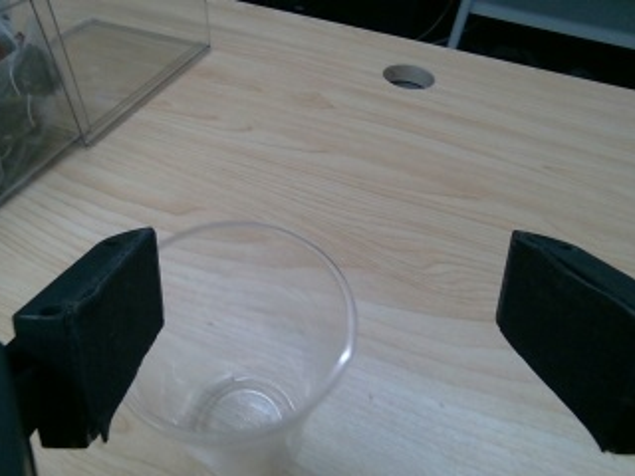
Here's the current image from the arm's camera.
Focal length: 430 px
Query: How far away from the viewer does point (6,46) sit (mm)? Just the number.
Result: 235
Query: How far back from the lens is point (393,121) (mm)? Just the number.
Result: 367
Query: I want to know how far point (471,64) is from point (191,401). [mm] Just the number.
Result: 425
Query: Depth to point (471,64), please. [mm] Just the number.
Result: 454
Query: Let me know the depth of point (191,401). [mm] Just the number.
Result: 188
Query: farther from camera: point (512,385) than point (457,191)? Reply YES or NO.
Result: NO
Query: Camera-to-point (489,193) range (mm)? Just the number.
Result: 315
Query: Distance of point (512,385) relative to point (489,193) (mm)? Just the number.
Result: 146
